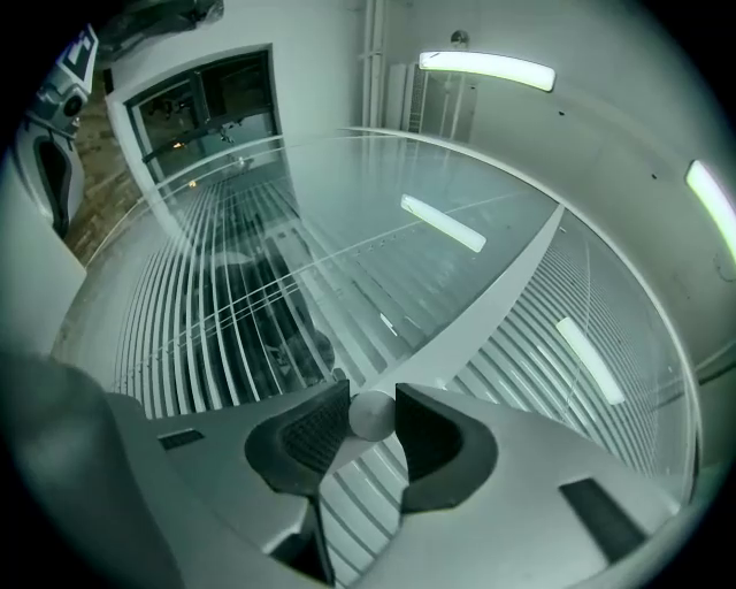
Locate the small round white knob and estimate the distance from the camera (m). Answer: [370, 414], 0.098m
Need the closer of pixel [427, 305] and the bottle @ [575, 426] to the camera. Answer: No bottle in view
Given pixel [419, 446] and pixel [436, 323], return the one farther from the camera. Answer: Pixel [436, 323]
